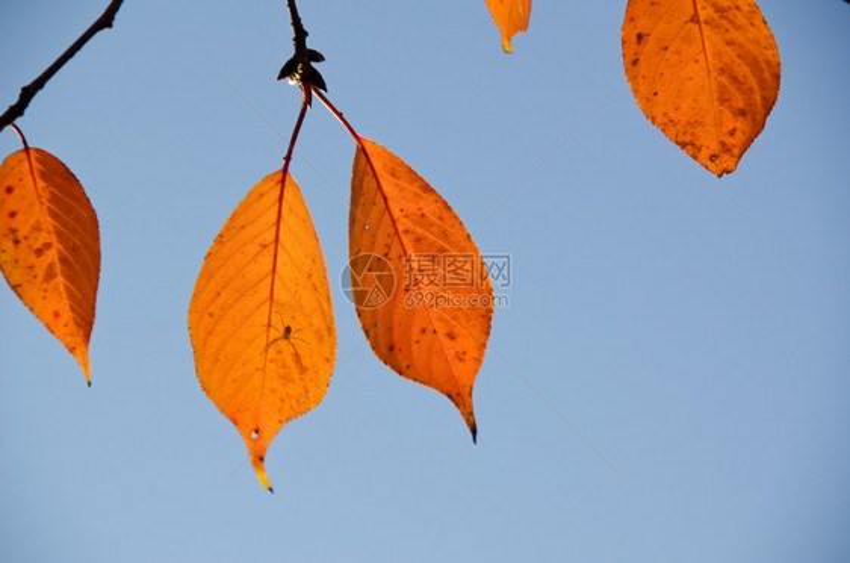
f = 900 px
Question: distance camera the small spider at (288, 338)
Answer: 9 in

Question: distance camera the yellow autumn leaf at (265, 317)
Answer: 9 in

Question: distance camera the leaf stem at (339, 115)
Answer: 10 in

